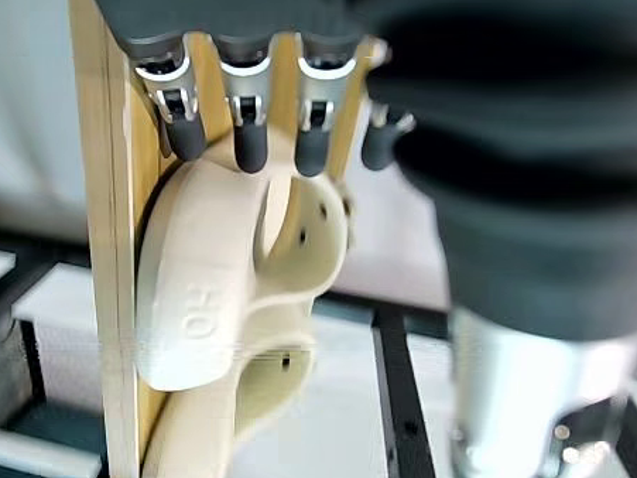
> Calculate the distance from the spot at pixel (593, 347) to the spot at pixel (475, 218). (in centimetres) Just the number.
3.2
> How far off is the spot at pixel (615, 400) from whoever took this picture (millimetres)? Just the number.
116
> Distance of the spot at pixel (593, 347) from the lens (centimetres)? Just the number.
7.3
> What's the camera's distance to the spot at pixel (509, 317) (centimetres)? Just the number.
7.7
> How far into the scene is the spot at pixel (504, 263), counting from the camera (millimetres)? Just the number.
67
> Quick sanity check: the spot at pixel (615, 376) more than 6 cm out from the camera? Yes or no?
yes
